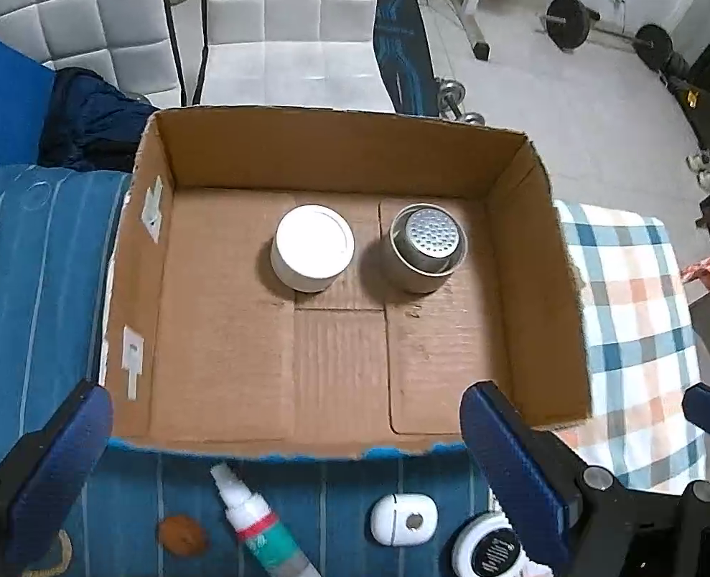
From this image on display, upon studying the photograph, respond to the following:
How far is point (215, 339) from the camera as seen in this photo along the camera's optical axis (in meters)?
0.35

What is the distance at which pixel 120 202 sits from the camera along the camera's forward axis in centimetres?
37.4

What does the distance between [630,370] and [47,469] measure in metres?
0.52

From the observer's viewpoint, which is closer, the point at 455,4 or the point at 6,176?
the point at 6,176

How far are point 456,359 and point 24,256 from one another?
1.359ft

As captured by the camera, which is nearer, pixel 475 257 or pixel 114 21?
pixel 475 257

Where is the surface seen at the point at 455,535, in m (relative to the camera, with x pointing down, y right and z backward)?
(0.217, 0.096, -0.339)

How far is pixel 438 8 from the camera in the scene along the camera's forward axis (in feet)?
5.66

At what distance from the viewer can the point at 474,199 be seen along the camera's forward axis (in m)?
0.45

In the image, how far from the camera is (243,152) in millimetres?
354

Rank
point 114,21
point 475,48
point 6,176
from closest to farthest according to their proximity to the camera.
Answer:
point 6,176, point 114,21, point 475,48

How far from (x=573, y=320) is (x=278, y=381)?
9.50 inches

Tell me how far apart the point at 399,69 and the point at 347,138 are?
1.13m

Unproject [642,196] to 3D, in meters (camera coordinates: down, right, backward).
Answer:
(-0.359, 1.262, -1.577)

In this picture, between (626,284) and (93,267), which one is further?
(626,284)

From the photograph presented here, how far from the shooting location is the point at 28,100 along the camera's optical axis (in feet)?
1.87

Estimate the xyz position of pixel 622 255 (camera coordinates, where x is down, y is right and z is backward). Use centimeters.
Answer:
(-3.4, 33.6, -47.4)

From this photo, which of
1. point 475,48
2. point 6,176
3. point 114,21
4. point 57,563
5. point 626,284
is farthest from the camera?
point 475,48

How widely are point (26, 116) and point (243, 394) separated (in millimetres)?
660

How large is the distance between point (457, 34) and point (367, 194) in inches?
65.75

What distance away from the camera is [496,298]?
1.366 ft

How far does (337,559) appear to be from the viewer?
315 mm

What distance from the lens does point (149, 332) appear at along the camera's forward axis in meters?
0.32
